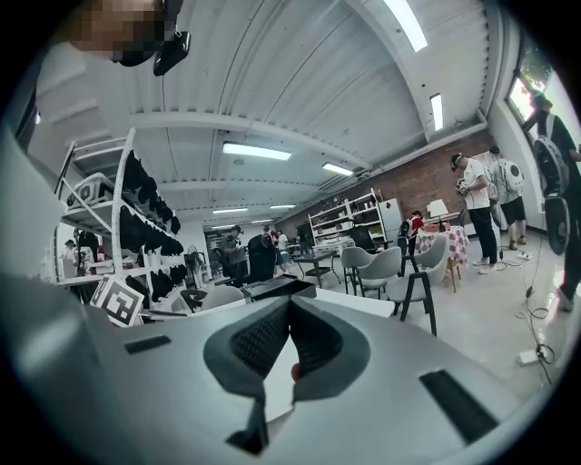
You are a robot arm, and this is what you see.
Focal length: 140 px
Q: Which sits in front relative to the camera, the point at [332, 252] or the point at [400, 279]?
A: The point at [400, 279].
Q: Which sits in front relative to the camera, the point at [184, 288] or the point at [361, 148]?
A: The point at [184, 288].
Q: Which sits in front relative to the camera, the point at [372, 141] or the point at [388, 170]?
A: The point at [372, 141].
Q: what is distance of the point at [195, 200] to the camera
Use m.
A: 3.66 m.
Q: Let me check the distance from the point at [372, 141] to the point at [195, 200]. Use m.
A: 5.12 m.
